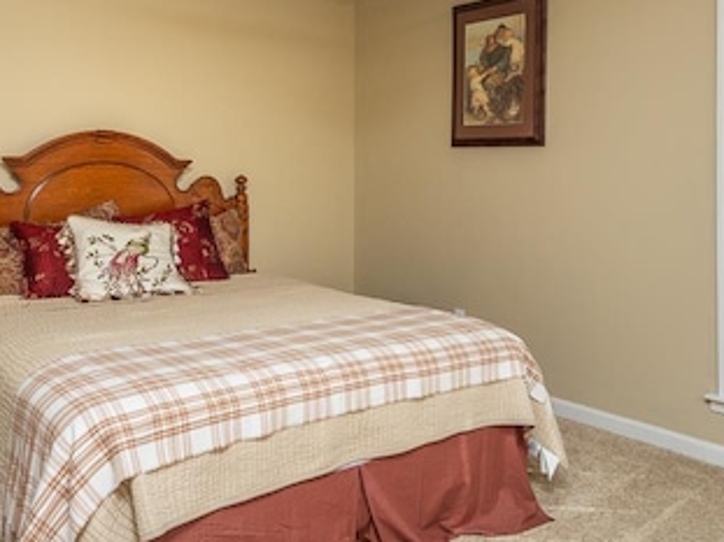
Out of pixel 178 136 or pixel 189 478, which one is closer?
pixel 189 478

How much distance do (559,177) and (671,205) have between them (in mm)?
596

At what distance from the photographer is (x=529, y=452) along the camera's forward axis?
2.76 meters

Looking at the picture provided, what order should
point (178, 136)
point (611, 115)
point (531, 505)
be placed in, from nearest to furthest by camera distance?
point (531, 505)
point (611, 115)
point (178, 136)

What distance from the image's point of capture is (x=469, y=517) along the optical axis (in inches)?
98.0

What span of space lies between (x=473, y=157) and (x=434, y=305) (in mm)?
920

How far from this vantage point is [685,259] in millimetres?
3084

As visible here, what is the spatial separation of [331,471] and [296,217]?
2665 mm

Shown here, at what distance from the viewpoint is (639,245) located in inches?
128

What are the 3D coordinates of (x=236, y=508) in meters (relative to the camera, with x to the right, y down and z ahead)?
(-0.33, 0.63, 1.99)

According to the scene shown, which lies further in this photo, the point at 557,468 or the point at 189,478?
the point at 557,468

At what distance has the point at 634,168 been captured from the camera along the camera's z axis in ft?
10.6

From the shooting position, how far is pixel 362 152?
482 centimetres

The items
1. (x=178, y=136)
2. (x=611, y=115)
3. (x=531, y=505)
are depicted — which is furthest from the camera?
(x=178, y=136)

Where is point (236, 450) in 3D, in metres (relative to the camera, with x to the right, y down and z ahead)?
(-0.33, 0.47, 1.97)

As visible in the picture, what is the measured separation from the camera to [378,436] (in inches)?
89.3

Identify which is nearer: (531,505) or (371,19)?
(531,505)

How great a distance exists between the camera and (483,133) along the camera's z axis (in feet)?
12.8

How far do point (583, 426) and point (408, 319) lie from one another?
4.36ft

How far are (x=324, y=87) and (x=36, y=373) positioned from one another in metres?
3.07

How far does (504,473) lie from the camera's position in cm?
257

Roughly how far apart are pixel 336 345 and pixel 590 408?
173 centimetres

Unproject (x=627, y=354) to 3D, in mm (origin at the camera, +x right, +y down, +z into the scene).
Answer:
(1223, 380, 3345)
